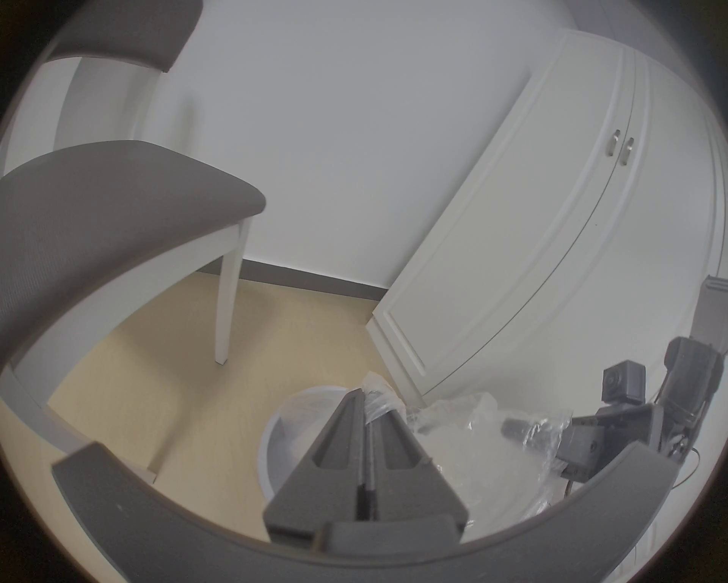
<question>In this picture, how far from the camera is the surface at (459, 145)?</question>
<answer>It's 671 mm away.</answer>
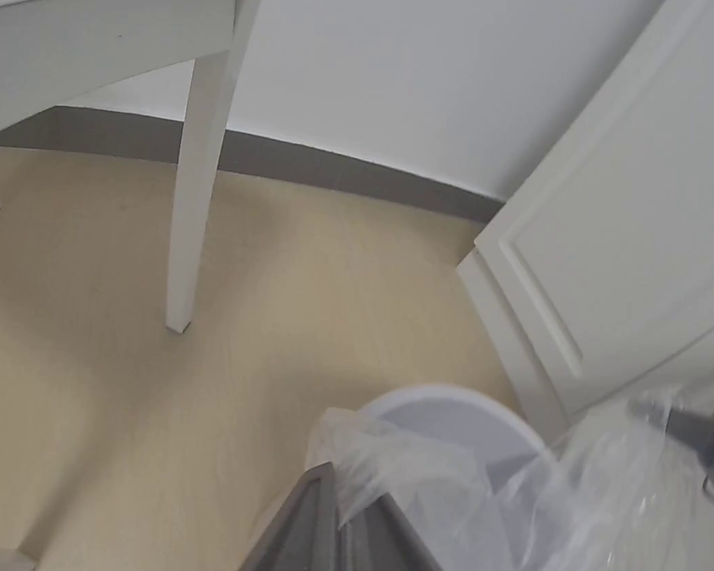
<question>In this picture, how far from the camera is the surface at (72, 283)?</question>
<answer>It's 389 mm away.</answer>
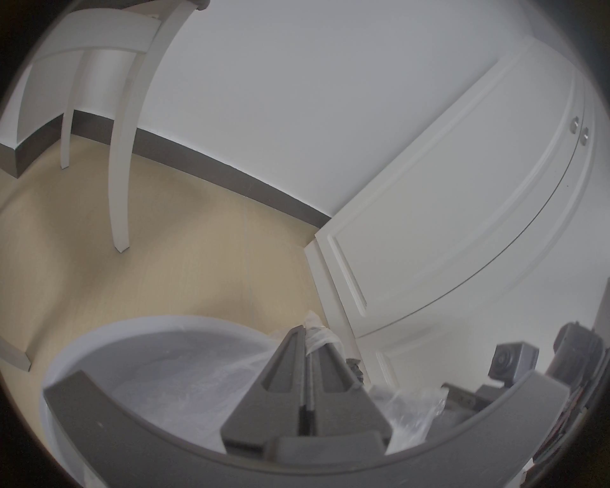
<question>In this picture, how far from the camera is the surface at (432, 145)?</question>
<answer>It's 358 mm away.</answer>
